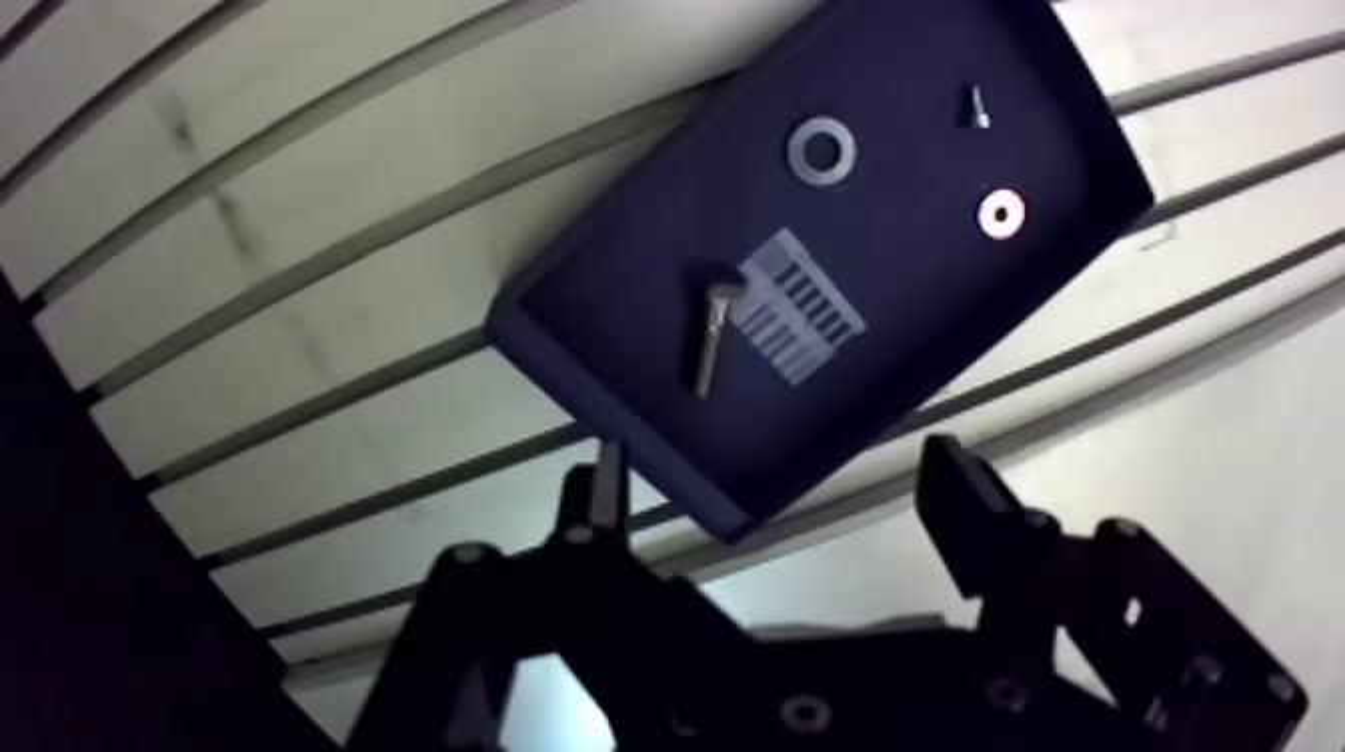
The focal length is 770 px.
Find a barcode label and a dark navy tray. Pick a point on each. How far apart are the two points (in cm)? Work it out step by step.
Barcode label: pixel (805, 321), depth ≈ 27.0 cm
Dark navy tray: pixel (923, 281), depth ≈ 26.4 cm
Offset across the image ≈ 4.6 cm
Depth offset = 27.0 − 26.4 = 0.6 cm
Distance = √(offset across the image² + depth offset²) = √(4.6² + 0.6²) = 4.6 cm
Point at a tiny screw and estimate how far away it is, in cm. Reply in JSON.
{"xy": [977, 105], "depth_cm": 23.0}
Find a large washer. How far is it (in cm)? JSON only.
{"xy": [819, 149], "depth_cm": 24.1}
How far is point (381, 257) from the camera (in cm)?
25.9
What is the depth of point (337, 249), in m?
0.263
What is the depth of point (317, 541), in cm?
31.8
